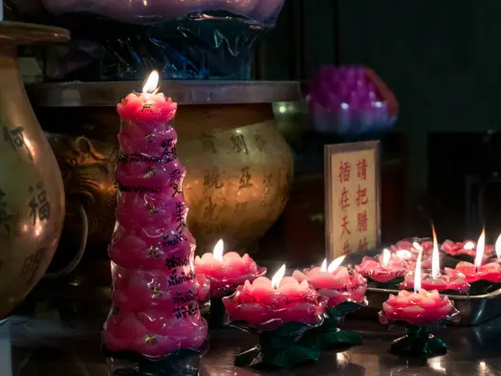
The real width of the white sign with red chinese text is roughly 0.06m.
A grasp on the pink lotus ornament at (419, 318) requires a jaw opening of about 0.07m.
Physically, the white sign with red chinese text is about 0.13m in length.
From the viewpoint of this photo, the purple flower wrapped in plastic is 2.03m away.
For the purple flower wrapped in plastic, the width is 0.15m.
